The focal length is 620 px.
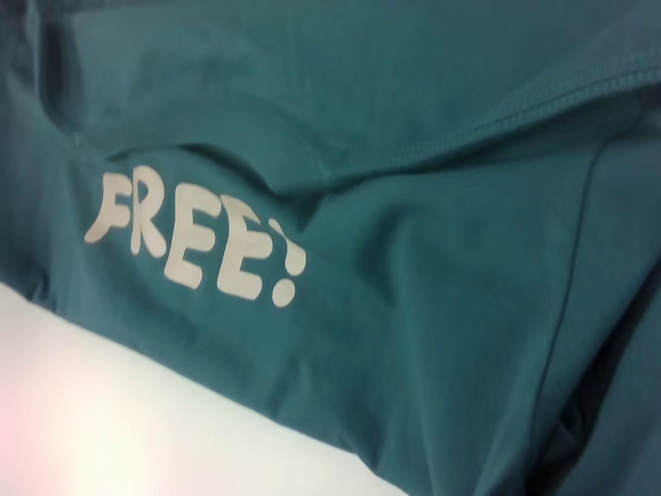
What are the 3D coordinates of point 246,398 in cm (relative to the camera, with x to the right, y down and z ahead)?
(-4.4, 7.1, 30.1)

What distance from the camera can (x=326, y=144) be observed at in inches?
11.59

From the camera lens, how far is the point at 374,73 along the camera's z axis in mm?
289

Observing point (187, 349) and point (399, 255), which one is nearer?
point (399, 255)

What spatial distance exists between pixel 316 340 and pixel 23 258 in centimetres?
25.0

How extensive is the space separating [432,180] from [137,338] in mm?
191

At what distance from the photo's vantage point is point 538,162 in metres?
0.243

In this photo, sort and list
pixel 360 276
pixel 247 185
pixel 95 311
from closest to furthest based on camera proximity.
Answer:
pixel 360 276 → pixel 247 185 → pixel 95 311

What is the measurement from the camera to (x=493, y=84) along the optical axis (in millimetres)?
255

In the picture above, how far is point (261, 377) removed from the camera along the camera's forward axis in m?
0.297

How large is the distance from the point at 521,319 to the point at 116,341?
0.234 meters

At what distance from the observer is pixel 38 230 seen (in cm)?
42.5

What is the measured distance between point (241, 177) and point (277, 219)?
0.034 metres

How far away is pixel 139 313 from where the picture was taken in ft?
1.149

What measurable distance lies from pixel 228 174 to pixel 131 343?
11.3 centimetres

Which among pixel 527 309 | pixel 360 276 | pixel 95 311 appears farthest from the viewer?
pixel 95 311

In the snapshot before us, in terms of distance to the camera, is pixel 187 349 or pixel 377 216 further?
pixel 187 349

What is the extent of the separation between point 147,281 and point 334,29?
0.172 metres

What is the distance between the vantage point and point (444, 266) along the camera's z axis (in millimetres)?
254

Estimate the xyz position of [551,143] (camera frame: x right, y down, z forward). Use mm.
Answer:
(82, -41, 241)

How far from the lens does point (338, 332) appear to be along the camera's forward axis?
0.281 metres

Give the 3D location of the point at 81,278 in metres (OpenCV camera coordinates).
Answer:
(-0.154, 0.017, 0.380)
